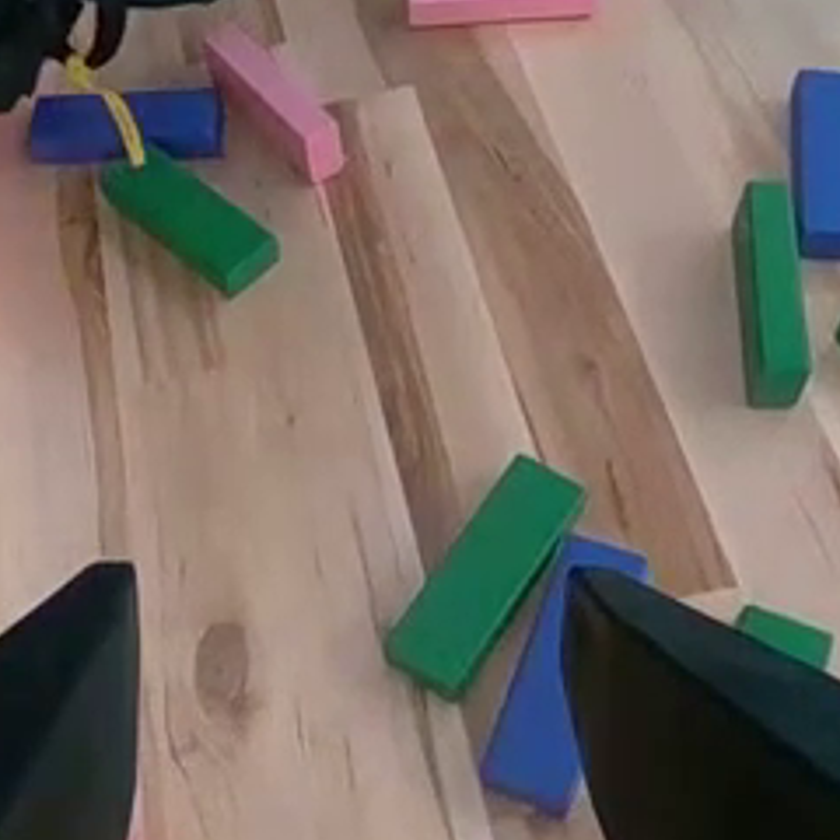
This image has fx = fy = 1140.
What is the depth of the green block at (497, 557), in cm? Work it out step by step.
Real span ≈ 7.6 cm
Edge pixels: (414, 678), (555, 474)
Span in pixels = √((555 − 414)² + (678 − 474)²) = 248 px
Distance = focal length × real span / span in pixels = 1140 × 7.6 / 248 = 34.9 cm
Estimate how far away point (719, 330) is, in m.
0.376
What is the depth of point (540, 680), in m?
0.313
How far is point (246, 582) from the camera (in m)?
0.354
